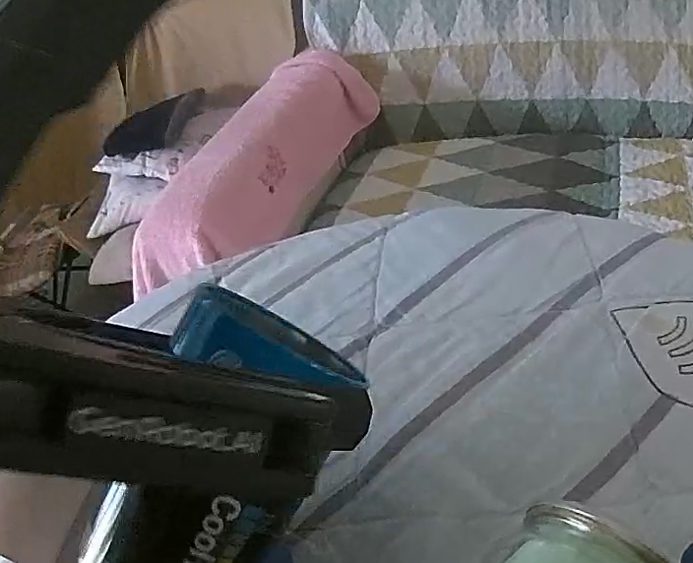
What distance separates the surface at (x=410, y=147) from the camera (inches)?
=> 45.9 in
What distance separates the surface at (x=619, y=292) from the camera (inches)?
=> 9.8 in
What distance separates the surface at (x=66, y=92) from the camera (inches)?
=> 3.7 in
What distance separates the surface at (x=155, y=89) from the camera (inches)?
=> 58.9 in
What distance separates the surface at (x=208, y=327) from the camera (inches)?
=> 7.6 in
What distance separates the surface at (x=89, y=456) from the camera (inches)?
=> 3.4 in
